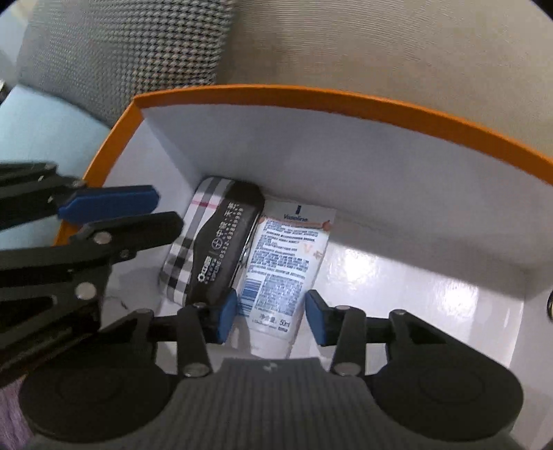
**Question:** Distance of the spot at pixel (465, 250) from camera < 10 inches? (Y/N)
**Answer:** Y.

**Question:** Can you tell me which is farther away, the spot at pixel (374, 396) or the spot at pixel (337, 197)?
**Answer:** spot at pixel (337, 197)

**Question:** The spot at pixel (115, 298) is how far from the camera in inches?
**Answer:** 5.8

